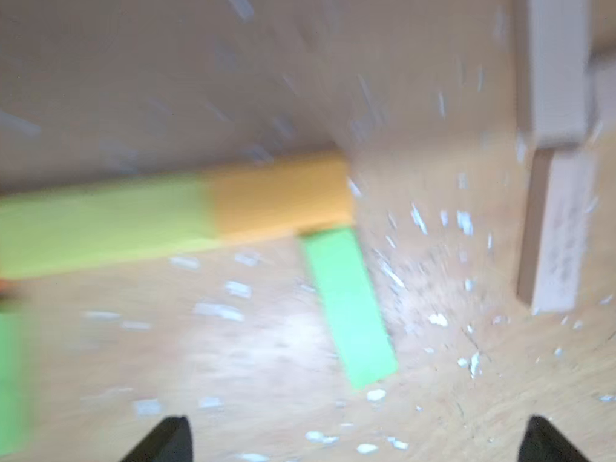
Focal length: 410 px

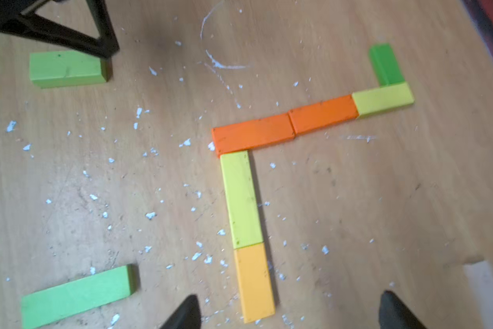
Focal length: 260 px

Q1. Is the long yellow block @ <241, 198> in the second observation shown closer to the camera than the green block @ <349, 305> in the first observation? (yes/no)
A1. no

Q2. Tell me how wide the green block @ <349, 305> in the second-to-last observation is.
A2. about 2.6 centimetres

